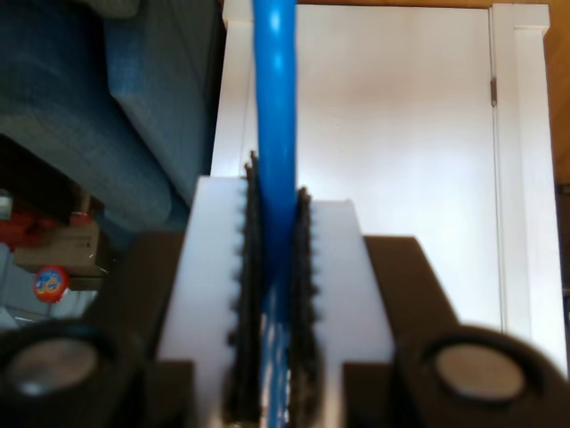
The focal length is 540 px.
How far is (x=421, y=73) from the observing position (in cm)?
189.2

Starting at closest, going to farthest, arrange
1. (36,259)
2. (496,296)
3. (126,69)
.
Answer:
(126,69) < (496,296) < (36,259)

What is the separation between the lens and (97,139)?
113.8cm

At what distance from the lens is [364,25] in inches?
77.78

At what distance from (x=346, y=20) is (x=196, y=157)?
2.572 feet

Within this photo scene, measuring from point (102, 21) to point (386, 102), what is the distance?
40.11 inches

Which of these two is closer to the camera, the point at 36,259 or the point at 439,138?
the point at 439,138

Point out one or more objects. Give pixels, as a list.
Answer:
- cable (274,89)

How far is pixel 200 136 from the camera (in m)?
1.737

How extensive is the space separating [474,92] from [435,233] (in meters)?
0.518

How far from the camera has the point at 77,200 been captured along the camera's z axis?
3369 millimetres

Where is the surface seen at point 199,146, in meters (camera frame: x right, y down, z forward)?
(-0.293, -0.207, 1.719)

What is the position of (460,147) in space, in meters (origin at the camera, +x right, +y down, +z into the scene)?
(0.554, -0.212, 1.792)

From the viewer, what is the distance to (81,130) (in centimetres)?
106.8

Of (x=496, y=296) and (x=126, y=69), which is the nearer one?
(x=126, y=69)

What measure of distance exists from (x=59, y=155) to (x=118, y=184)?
0.828 feet

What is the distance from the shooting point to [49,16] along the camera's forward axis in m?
1.005

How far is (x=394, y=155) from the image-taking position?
71.17 inches
